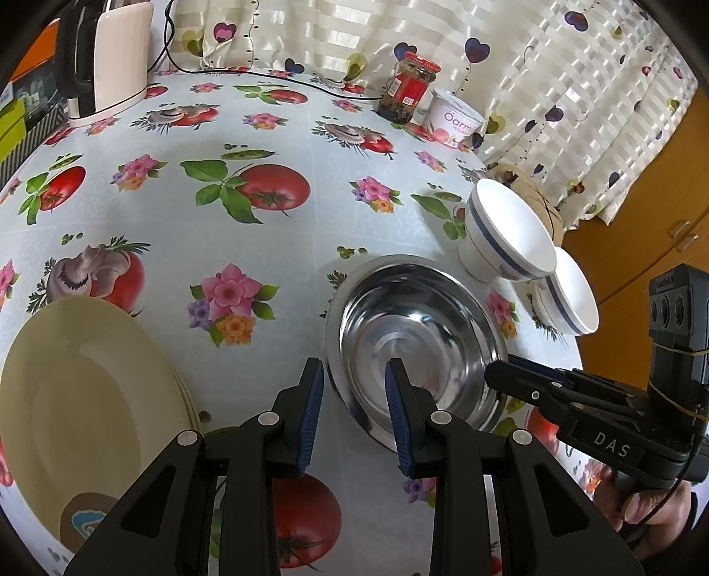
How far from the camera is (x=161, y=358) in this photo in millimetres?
103

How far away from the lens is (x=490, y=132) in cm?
54.4

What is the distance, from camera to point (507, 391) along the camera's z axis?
5.46 inches

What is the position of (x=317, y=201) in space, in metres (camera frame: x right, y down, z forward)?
(-0.032, -0.086, 0.231)

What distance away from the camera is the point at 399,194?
28.2cm

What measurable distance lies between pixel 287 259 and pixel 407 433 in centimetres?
15.0

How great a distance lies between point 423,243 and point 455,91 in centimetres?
50.3

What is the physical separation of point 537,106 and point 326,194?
626 millimetres

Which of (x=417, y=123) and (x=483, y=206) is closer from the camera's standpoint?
(x=483, y=206)

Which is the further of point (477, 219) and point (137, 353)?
point (477, 219)

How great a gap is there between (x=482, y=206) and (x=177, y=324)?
0.238 m

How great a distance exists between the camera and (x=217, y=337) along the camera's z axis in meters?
0.148

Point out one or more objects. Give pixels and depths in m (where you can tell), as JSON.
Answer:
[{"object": "electric kettle", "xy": [111, 53]}, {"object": "yogurt tub", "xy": [451, 118], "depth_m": 0.383}, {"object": "red-lidded jar", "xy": [408, 89], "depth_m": 0.346}, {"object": "steel bowl", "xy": [416, 336], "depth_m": 0.188}]

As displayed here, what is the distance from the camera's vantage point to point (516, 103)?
0.450 metres

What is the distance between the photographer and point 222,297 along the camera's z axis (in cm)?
16.0

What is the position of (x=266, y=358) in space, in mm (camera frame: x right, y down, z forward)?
(-51, 36, 153)

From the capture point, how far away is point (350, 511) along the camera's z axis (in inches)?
4.85

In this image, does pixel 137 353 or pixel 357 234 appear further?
pixel 357 234
